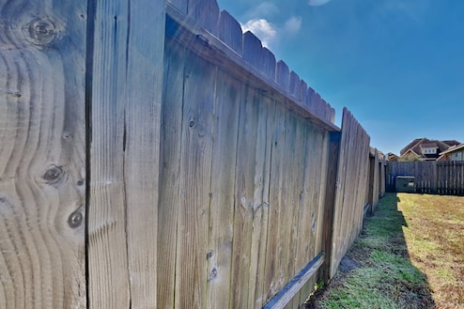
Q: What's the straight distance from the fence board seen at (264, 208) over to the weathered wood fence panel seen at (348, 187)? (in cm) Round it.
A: 182 cm.
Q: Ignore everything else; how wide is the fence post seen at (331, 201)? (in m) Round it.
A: 0.07 m.
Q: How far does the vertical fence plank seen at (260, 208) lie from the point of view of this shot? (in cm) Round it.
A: 178 cm.
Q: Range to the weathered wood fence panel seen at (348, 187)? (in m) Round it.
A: 3.31 m.
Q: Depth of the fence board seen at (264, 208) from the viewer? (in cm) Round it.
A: 182 cm.
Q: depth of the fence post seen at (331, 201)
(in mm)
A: 2808 mm.
